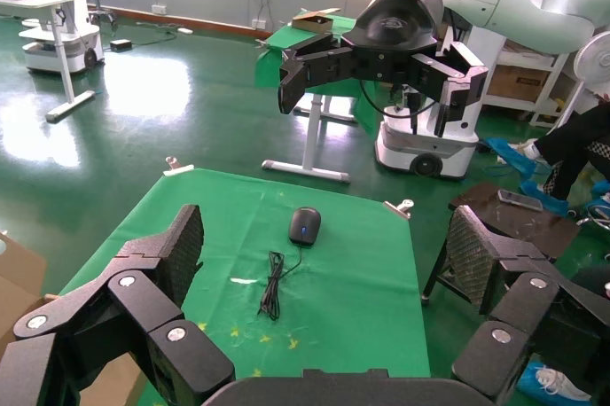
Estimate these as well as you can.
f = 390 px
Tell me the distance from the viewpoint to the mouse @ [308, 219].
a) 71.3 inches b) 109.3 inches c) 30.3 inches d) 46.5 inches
c)
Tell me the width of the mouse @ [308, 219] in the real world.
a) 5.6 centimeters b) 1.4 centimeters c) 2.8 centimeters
a)
